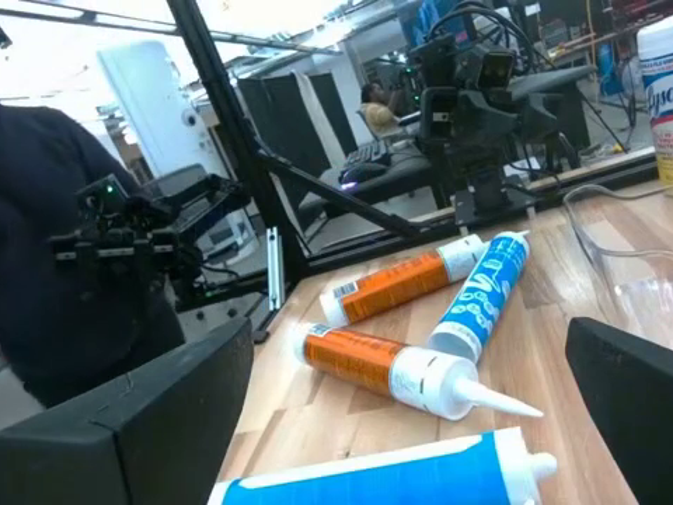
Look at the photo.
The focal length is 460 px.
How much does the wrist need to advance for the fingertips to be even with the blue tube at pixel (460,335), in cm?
25.1 cm.
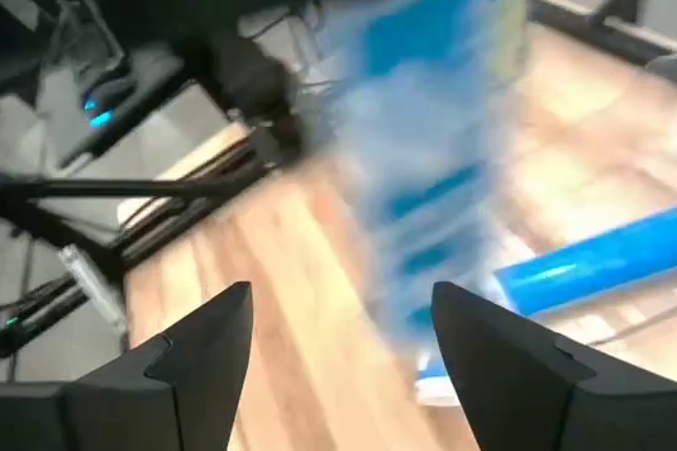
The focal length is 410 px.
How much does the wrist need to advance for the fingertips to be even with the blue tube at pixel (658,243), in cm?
19.9 cm.
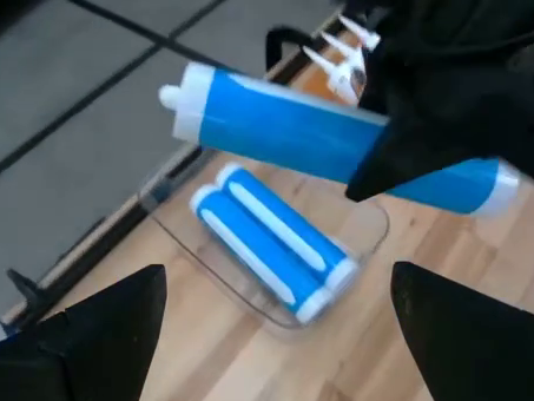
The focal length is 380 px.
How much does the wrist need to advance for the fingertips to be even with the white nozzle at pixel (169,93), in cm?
15.4 cm.
